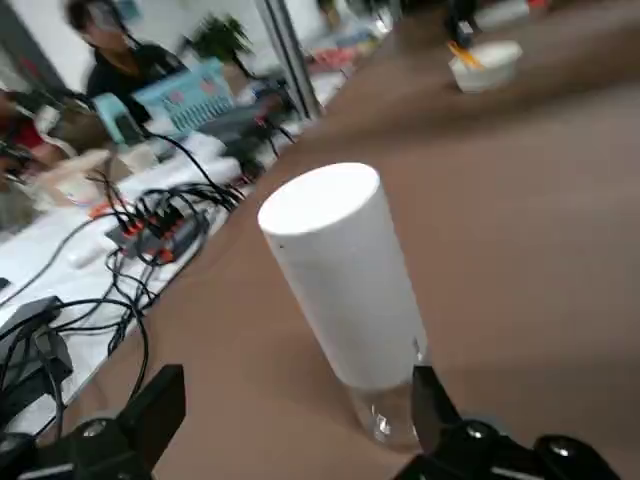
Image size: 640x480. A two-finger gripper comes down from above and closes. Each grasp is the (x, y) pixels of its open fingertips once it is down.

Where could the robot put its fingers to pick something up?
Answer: [[261, 277], [415, 219]]

